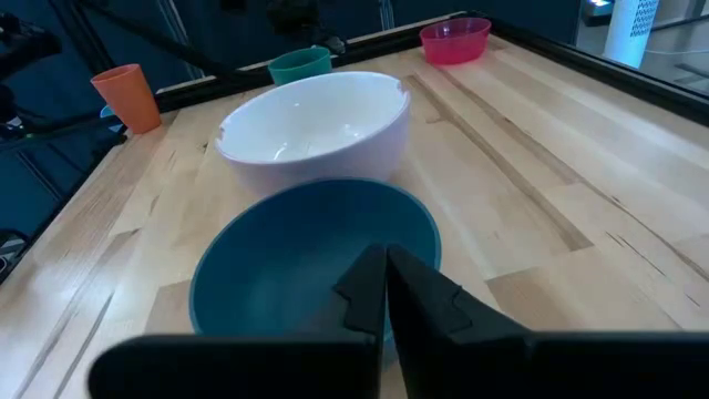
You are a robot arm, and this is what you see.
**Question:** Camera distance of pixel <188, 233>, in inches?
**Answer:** 14.8

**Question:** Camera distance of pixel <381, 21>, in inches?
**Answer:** 56.8

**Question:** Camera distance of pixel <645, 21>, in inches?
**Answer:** 62.3

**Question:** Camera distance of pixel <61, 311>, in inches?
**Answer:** 12.6

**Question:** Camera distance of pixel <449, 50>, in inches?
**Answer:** 23.5

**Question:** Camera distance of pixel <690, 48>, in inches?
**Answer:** 91.5

